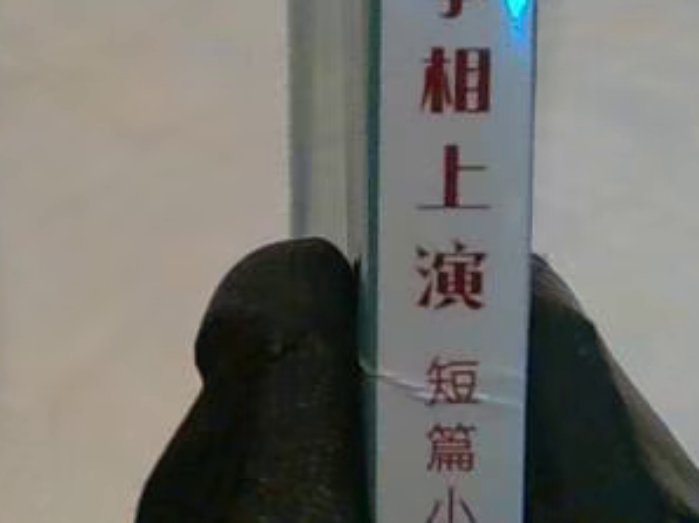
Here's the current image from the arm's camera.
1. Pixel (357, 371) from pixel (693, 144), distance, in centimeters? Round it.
The distance of pixel (357, 371) from pixel (693, 144) is about 48 cm.
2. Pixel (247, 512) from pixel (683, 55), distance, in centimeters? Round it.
The distance of pixel (247, 512) from pixel (683, 55) is about 58 cm.
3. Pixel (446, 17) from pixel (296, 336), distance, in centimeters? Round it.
The distance of pixel (446, 17) from pixel (296, 336) is about 3 cm.
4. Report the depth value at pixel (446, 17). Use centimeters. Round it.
The estimated depth of pixel (446, 17) from the camera is 6 cm.
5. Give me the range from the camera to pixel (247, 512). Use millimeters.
Pixel (247, 512) is at a depth of 62 mm.
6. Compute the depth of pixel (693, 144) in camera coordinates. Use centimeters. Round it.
The depth of pixel (693, 144) is 51 cm.
